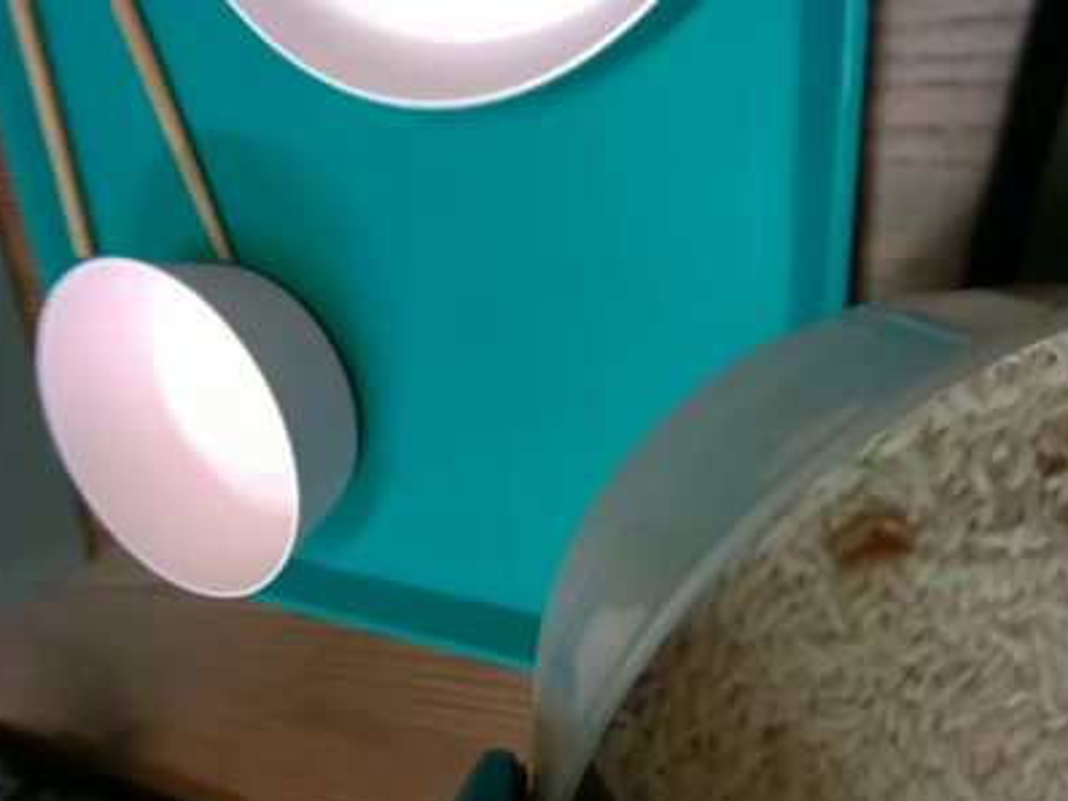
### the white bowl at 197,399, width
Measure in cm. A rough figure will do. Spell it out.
Twelve centimetres.

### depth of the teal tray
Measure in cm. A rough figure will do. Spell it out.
Twenty-five centimetres.

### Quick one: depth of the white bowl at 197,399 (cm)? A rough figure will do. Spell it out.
Thirty-three centimetres.

